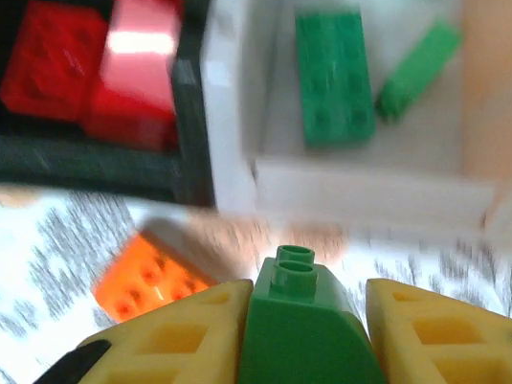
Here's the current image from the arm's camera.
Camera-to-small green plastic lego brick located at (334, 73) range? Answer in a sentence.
The small green plastic lego brick located at (334, 73) appears at a camera distance of 171 millimetres.
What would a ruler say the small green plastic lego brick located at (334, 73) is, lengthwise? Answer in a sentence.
Tip to tip, the small green plastic lego brick located at (334, 73) measures about 62 millimetres.
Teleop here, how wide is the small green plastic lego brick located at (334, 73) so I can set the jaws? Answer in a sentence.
The small green plastic lego brick located at (334, 73) measures 32 millimetres across.
